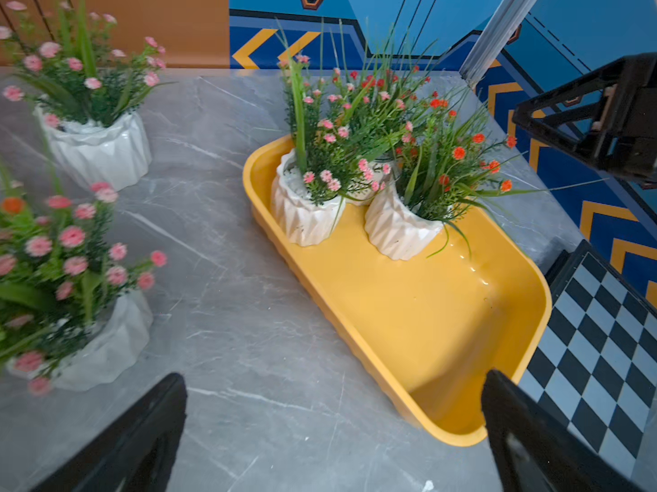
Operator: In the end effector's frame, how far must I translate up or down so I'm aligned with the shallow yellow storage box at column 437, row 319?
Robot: 19.9 centimetres down
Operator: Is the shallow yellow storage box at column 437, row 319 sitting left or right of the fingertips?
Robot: Right
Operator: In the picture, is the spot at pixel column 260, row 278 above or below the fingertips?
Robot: Above
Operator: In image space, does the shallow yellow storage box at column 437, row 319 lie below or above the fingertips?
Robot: Above
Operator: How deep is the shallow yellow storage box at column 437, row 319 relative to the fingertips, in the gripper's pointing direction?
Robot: 22.9 centimetres
